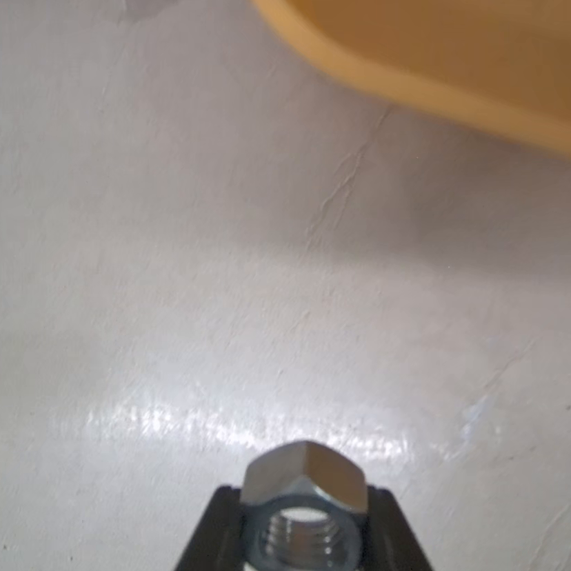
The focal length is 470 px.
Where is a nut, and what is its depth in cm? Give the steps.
Pixel: (304, 486)
Endpoints: (245, 514), (365, 514)
Apparent span = 365 − 245 = 120 px
True span ≈ 2.2 cm
Depth = focal length × true span / apparent span = 470 × 2.2 / 120 = 8.6 cm
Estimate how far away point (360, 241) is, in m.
0.179
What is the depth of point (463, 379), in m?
0.183
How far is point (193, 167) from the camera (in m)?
0.180
